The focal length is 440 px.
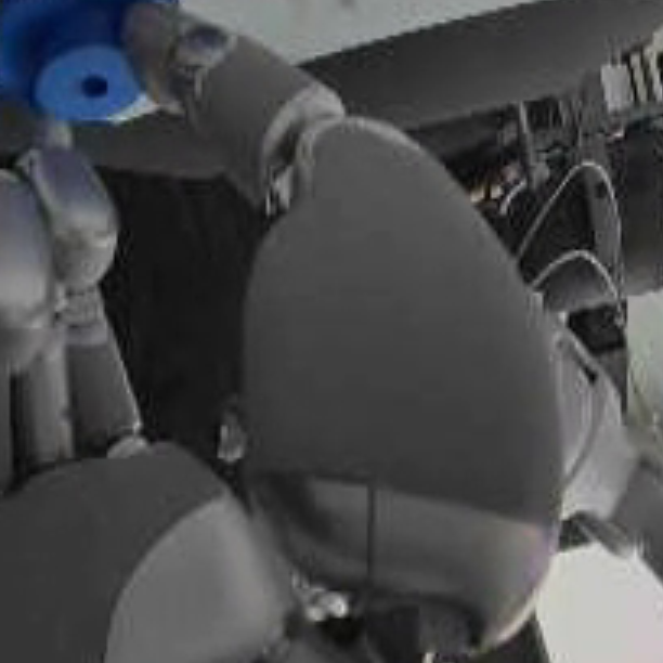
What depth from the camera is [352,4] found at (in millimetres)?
178

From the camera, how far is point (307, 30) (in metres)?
0.192

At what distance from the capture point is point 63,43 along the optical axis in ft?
0.280

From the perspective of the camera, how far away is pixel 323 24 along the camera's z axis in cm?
19.1
